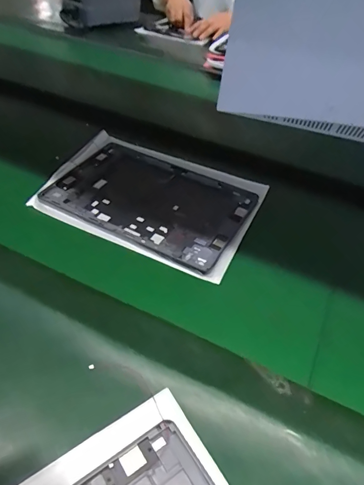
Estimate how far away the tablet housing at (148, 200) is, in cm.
50.9
